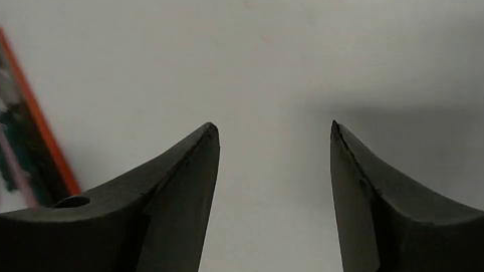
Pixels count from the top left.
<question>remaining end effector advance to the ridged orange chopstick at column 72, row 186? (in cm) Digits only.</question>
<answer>6.6</answer>
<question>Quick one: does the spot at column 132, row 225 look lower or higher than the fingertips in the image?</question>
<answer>lower</answer>
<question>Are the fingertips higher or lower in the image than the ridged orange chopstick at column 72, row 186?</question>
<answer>higher</answer>
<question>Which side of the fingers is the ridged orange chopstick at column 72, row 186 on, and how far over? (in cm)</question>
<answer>18.4 left</answer>
